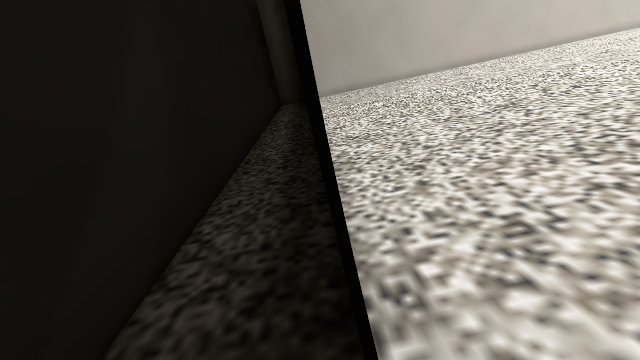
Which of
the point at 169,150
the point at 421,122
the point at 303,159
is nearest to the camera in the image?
the point at 169,150

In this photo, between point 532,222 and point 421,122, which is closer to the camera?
point 532,222

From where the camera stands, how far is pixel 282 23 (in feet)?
3.707

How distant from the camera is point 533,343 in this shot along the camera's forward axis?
0.084 m

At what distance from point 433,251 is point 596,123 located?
0.750 feet

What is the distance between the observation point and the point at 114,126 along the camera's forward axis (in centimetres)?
15.0

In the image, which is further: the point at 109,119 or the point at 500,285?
the point at 109,119

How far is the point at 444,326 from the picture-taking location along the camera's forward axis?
9.5 centimetres

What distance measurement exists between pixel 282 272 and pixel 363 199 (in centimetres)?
8.2

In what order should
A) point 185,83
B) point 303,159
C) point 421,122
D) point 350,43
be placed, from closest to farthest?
point 185,83 < point 303,159 < point 421,122 < point 350,43

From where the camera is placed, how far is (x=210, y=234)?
0.198 metres

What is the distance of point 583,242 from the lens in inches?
4.65

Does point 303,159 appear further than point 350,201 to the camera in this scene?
Yes

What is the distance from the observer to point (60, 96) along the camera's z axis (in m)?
0.120

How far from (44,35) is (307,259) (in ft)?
0.489

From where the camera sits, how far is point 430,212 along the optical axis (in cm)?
16.5

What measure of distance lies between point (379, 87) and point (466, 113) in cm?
75.6

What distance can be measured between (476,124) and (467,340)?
28.6cm

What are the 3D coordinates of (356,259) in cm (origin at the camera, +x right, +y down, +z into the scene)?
(1.7, 3.8, 13.8)

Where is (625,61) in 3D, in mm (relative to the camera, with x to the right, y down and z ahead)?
(532, -206, 504)

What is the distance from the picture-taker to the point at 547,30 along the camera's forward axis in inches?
47.25

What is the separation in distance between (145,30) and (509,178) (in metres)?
0.265

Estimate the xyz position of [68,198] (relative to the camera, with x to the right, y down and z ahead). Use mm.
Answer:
(-99, 7, 114)
